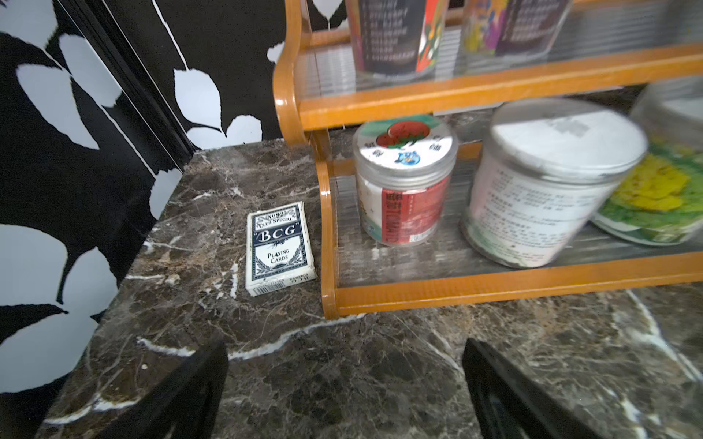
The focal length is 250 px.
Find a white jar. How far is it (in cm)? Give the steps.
Position in the image: (562, 148)
Endpoints: (489, 129), (590, 216)
Span in the image = √((590 - 489)² + (216 - 129)²) = 133 px
Actual span ≈ 8.7 cm
Distance from the camera = focal length · actual span / span in the image = 250 · 8.7 / 133 = 16.4 cm
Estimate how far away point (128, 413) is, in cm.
6.1
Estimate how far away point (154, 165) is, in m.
0.405
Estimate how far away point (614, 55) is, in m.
0.128
